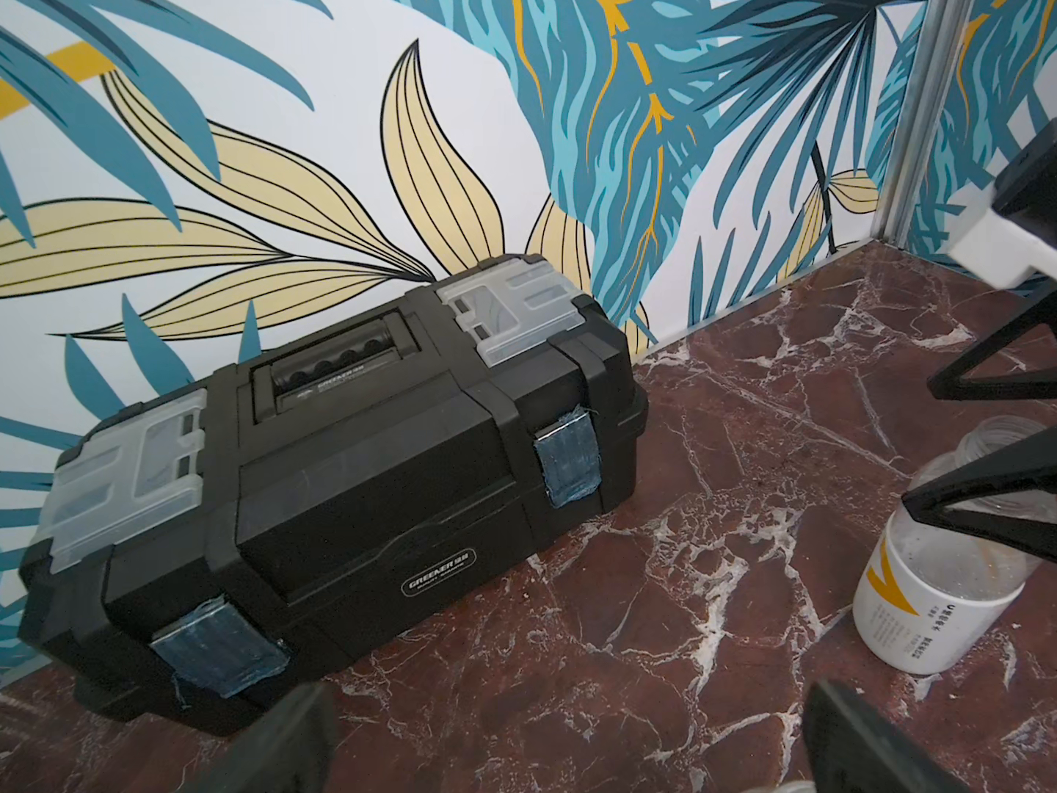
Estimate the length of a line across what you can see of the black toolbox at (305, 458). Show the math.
True size ≈ 23.8 cm
Opposite edges: (248, 361), (406, 629)
Size in the image = sqrt((406 - 248)^2 + (629 - 361)^2) = 311 px
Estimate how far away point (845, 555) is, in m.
0.41
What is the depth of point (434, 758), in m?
0.35
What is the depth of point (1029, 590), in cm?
36.5
